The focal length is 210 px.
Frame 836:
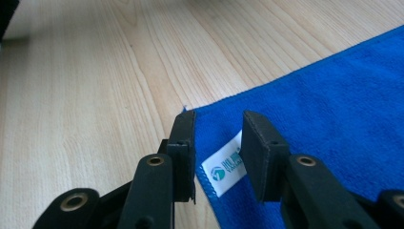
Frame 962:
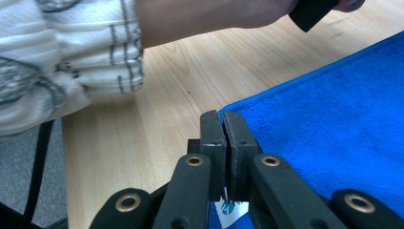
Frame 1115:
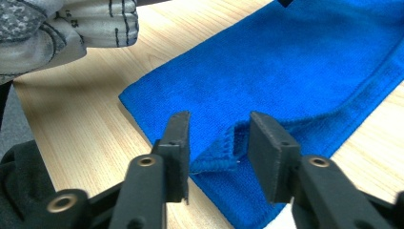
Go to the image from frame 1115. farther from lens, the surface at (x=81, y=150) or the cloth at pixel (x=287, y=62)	the cloth at pixel (x=287, y=62)
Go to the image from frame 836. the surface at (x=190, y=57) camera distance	17.1 cm
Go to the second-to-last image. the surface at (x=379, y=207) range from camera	5.2 cm
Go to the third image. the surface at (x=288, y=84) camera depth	18.3 cm
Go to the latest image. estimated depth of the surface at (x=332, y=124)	15.7 cm
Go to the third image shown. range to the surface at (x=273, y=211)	12.7 cm
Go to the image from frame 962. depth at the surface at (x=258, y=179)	6.5 cm
